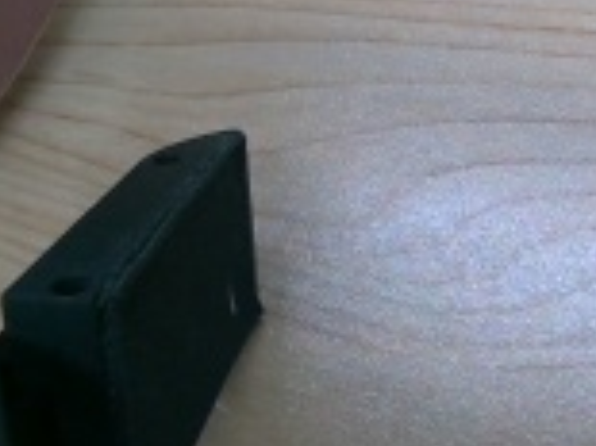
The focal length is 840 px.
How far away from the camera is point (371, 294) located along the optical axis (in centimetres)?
10.8

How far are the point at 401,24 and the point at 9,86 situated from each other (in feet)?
0.189

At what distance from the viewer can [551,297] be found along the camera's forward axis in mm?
103

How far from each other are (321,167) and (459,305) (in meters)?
0.027

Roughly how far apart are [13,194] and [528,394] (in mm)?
74

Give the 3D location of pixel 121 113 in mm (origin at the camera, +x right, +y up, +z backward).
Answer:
(-24, 16, -125)

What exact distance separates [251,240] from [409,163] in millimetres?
24

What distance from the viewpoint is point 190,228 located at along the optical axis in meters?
0.079

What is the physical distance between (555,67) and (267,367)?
0.188 feet

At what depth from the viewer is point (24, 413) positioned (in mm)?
71

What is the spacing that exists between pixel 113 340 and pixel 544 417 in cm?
5.4

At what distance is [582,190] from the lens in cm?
10.8

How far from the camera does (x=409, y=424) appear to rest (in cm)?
10.1

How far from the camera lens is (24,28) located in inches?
5.15

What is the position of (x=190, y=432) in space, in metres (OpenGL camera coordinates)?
(-0.009, -0.018, -0.080)

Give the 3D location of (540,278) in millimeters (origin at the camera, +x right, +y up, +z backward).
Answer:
(31, -7, -104)

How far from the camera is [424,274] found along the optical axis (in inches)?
4.23

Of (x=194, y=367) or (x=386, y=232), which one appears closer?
(x=194, y=367)

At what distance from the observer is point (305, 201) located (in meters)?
0.115
